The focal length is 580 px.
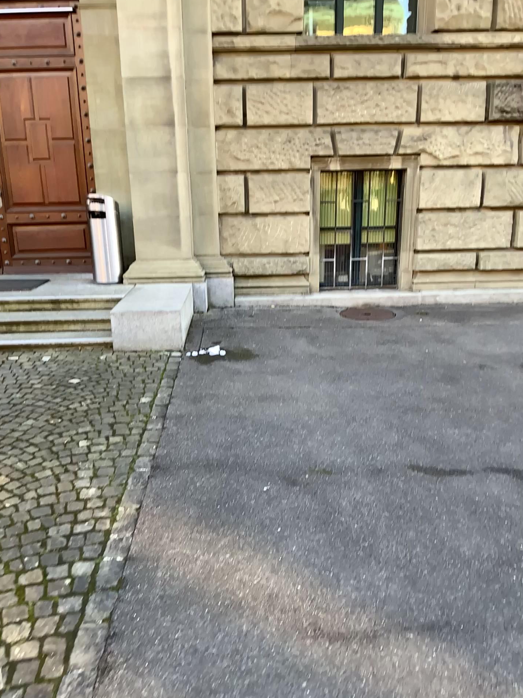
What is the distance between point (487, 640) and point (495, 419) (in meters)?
2.07

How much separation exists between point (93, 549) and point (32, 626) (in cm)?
48

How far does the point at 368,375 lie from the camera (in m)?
4.74

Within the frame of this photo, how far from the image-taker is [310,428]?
12.7ft

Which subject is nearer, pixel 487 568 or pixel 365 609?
pixel 365 609

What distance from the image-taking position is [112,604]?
2342 millimetres

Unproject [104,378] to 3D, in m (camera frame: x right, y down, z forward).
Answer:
(-1.27, 0.24, 4.72)

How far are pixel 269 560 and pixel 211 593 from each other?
0.31 m

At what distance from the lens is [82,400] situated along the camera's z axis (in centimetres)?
433

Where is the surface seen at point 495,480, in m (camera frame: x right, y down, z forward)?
(1.29, 0.72, 3.22)

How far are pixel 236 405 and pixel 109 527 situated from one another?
1566 mm

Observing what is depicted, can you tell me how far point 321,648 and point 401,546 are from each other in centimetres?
75

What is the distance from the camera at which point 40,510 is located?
298 cm

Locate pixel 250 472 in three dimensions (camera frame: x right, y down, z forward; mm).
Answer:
(-64, 704, 3347)

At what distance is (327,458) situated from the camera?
3493 millimetres

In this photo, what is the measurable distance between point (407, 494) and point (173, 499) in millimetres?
1237

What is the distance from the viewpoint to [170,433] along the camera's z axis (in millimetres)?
3819

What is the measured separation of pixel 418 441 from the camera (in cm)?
368

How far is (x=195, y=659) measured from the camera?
2.03m
